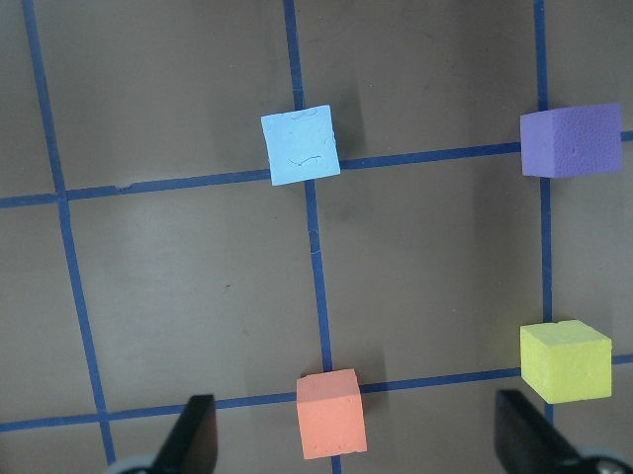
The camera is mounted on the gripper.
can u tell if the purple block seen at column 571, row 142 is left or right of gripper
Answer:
Right.
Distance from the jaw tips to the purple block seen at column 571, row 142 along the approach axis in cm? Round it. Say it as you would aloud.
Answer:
Twenty-five centimetres.
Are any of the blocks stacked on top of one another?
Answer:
No, none of the blocks are stacked.
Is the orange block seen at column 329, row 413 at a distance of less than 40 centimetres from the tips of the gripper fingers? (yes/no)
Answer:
Yes.
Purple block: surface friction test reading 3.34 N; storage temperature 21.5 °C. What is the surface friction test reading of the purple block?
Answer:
The surface friction test reading of the purple block is 3.34 N.
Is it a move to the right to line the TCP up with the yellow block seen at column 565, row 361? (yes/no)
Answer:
Yes.
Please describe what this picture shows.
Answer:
The picture shows four coloured blocks, light blue, purple, yellow-green and orange, resting on a grey surface marked with a grid of blue lines, with dark gripper fingers visible at the bottom edge.
